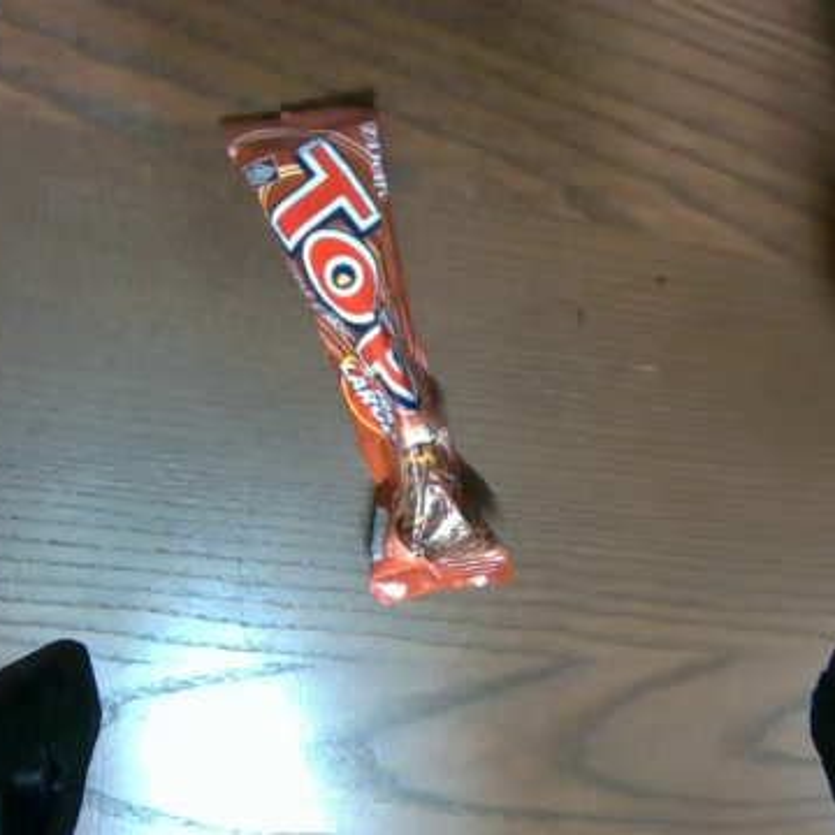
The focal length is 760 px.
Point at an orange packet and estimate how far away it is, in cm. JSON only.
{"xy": [305, 151], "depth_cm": 23.4}
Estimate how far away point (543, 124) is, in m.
0.279
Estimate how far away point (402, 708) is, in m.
0.303
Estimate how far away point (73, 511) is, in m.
0.253
